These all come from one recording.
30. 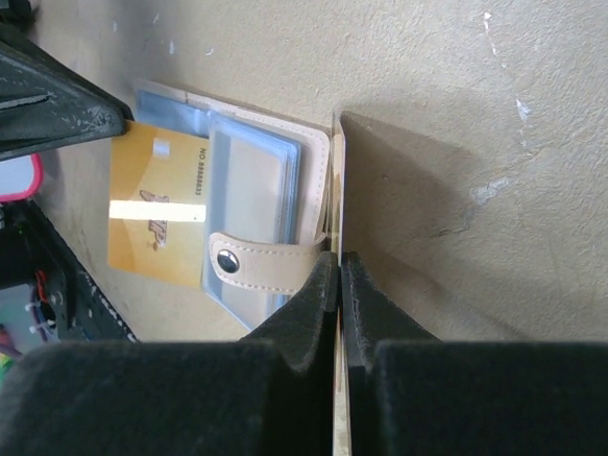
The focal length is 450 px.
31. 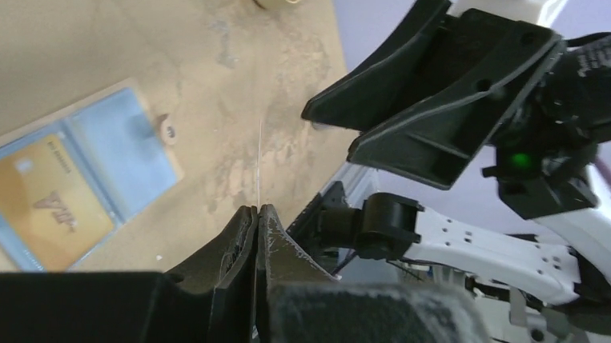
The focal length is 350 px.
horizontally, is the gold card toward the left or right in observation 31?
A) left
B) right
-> A
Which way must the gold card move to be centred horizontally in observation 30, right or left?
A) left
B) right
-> B
